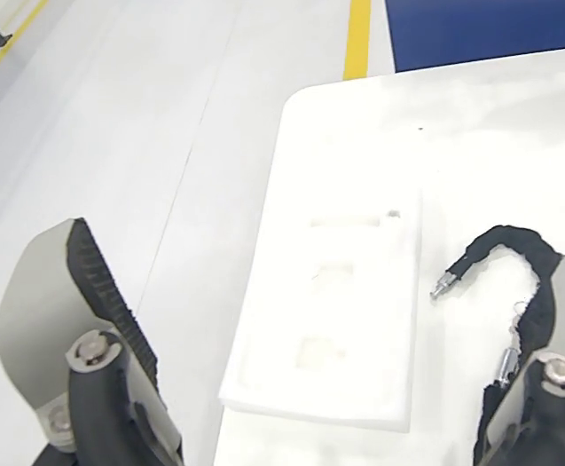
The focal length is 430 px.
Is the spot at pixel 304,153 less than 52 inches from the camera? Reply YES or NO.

YES.

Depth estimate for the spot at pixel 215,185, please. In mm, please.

Maybe 1614 millimetres.

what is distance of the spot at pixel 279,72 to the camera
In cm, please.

I'd say 186.8 centimetres.

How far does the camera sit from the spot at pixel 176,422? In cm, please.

That's 116.6 centimetres.

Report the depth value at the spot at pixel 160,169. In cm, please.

It's about 177.0 centimetres away.

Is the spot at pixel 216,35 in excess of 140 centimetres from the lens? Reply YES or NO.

YES.

